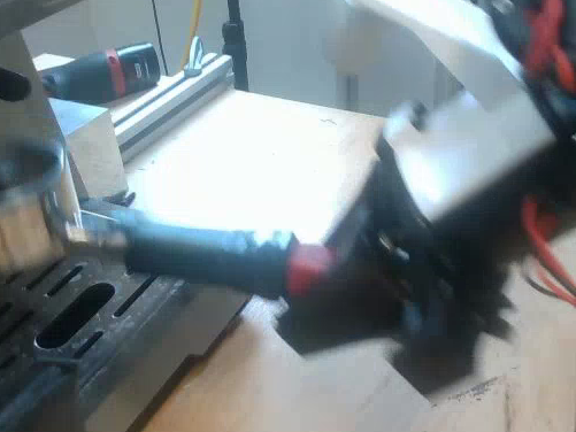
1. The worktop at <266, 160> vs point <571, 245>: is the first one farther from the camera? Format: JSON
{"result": true}
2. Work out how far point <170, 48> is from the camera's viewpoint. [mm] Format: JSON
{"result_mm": 1425}
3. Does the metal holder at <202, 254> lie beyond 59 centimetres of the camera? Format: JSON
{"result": false}
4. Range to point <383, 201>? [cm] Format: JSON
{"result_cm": 24.9}
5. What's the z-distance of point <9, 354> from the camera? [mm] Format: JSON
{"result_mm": 371}
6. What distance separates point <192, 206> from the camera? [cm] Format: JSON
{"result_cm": 58.6}
